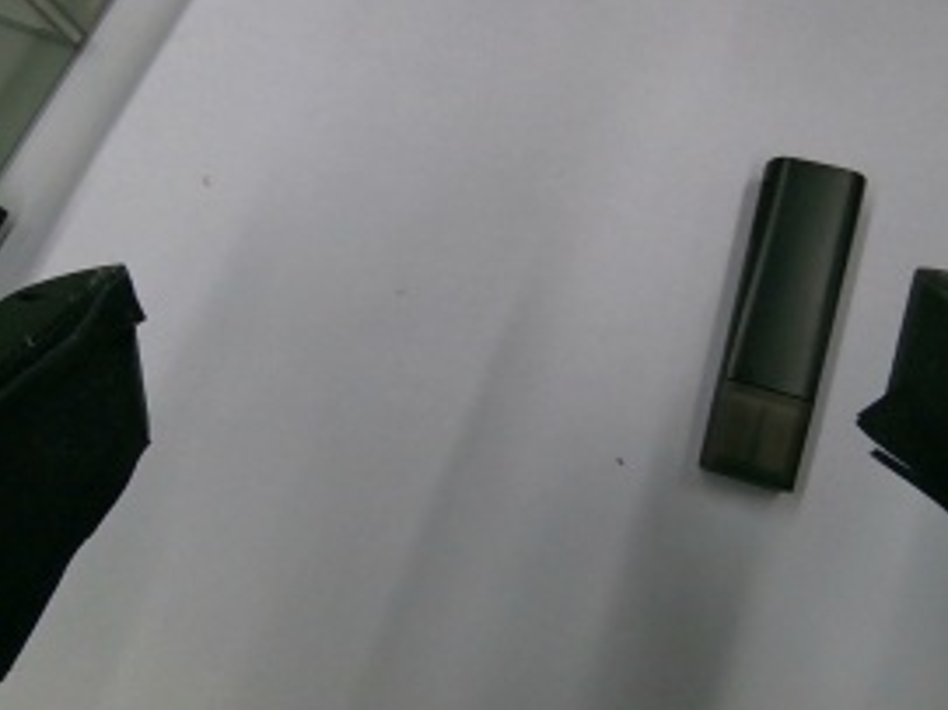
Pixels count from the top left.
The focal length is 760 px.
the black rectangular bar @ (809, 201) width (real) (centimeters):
1.7
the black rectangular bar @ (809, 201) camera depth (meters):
0.142
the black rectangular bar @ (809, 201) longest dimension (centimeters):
6.0
